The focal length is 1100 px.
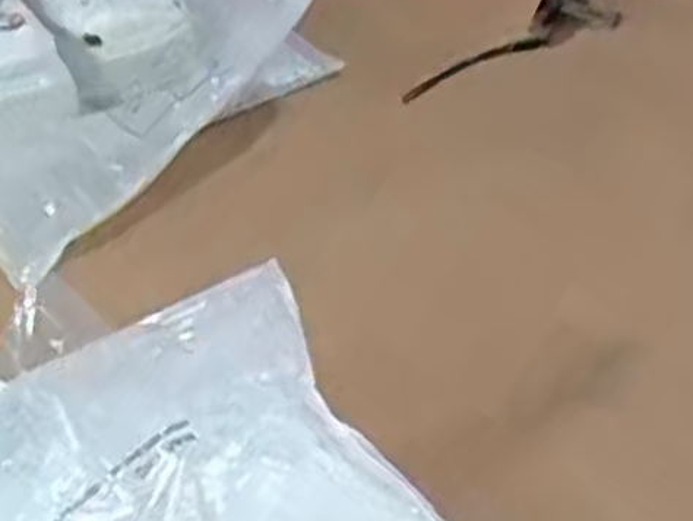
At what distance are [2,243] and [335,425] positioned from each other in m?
0.30

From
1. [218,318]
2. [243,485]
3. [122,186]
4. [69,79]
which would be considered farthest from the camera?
[69,79]

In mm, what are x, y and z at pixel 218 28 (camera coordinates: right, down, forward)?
(-91, -165, 776)

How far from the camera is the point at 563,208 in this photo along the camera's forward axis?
737mm

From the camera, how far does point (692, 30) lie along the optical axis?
97.3 centimetres

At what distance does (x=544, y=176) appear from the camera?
2.418ft

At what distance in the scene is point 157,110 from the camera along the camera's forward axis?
70.3 cm

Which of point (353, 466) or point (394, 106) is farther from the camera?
point (394, 106)

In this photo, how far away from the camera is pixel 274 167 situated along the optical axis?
2.751ft

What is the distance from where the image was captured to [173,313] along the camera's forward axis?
506 millimetres

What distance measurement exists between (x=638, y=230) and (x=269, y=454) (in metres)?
0.35

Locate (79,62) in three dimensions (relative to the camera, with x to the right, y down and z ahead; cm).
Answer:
(-19.3, -14.3, 78.3)

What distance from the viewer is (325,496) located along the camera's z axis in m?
0.45

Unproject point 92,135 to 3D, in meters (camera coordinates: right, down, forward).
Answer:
(-0.164, -0.081, 0.703)

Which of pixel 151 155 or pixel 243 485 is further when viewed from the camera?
pixel 151 155

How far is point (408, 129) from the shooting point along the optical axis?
0.79 metres

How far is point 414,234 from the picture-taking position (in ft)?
2.67

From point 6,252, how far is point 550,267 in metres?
0.36

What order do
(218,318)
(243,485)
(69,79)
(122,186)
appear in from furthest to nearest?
1. (69,79)
2. (122,186)
3. (218,318)
4. (243,485)

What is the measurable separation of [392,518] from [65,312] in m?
0.22

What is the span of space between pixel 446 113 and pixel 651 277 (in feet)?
0.58

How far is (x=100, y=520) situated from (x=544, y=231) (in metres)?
0.41

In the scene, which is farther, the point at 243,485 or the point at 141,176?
the point at 141,176
